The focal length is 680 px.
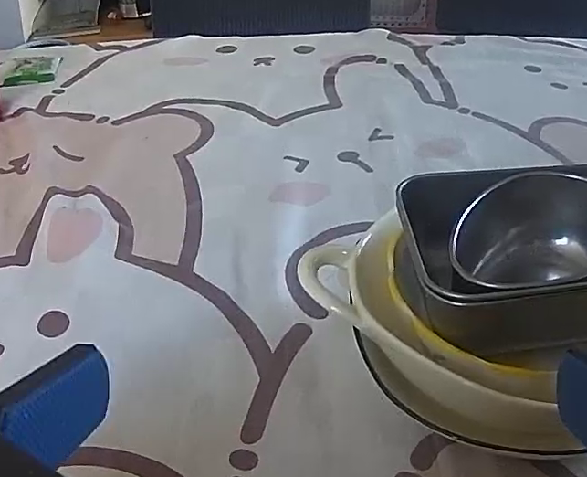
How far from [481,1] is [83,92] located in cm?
85.7

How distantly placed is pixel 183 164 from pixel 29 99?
22.9 centimetres

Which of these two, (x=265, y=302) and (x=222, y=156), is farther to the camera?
(x=222, y=156)

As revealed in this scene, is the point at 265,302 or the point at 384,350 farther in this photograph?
the point at 265,302

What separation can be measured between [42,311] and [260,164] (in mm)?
222

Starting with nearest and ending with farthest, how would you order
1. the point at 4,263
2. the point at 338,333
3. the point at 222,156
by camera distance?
the point at 338,333 → the point at 4,263 → the point at 222,156

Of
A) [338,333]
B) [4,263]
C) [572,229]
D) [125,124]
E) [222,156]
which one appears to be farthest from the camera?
[125,124]

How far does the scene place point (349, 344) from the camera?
39.3 cm

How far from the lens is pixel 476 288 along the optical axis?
288 mm

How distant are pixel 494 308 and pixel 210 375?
16.7 centimetres

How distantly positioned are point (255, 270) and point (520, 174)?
18.3cm

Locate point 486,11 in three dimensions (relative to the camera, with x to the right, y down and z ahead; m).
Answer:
(0.372, -0.439, 1.237)

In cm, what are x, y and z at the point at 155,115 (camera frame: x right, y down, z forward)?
(-13.1, -11.5, 63.1)

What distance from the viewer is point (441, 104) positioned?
654 mm

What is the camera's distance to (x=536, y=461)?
31.9cm

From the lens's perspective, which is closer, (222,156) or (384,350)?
(384,350)

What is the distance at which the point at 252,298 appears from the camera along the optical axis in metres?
0.43

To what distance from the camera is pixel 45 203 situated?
1.674 ft

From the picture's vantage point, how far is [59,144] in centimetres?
58.5

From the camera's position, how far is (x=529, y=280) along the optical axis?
0.33 m

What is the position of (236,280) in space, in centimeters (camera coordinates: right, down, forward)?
(-3.6, 2.7, 43.9)

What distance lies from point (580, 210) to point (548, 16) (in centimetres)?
102.7

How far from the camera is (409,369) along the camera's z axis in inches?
11.99
